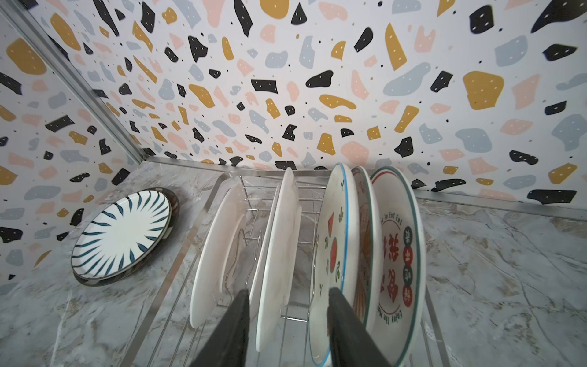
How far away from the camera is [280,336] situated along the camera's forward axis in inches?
11.74

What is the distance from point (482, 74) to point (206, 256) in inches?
16.45

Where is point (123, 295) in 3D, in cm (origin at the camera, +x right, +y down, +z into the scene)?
(-30.9, 19.8, 38.2)

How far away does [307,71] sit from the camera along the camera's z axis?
35.4cm

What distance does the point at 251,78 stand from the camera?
397 millimetres

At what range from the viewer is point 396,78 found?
1.046 feet

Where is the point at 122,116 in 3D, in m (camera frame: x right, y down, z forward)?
(-0.487, -0.180, 0.600)

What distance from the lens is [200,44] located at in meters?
0.381

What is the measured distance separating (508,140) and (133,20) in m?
0.682

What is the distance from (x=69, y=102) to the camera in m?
0.540

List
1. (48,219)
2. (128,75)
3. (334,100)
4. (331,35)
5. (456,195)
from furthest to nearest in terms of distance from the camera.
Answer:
(48,219) > (128,75) > (456,195) > (334,100) > (331,35)

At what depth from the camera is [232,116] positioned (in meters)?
0.478

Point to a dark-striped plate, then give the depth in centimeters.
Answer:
(122, 234), 44.3 centimeters

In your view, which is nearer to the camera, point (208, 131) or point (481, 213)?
point (481, 213)

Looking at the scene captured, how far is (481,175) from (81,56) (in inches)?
35.32

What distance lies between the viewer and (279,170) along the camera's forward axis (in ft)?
1.808

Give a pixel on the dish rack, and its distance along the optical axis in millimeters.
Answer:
(178, 263), 403 millimeters

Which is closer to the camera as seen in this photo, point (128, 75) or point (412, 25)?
point (412, 25)

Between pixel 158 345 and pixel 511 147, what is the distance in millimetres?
630
